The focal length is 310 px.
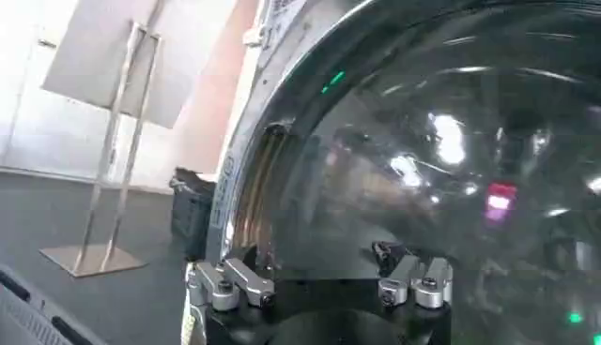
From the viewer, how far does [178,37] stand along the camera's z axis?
139.8 cm

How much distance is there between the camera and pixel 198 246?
1618 mm

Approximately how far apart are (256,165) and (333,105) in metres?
0.119

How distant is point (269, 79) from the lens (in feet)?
1.224

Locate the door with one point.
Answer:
[432, 168]

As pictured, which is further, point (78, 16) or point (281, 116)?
point (78, 16)

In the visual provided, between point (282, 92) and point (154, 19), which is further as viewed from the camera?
point (154, 19)

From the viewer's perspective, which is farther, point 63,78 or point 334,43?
point 63,78

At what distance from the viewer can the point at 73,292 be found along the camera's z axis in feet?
3.603

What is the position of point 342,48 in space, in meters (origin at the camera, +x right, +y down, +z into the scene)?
(0.039, -0.133, 0.317)

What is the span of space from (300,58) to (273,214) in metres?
0.200

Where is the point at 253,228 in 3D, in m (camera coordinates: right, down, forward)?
(-0.068, 0.065, 0.411)

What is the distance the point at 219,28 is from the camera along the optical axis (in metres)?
1.517

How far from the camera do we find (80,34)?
115.2 centimetres

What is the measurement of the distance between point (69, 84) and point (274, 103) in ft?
4.046

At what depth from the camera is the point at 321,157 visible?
1.279 feet

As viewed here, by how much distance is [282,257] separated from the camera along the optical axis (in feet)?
1.379

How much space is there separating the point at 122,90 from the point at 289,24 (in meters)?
1.133
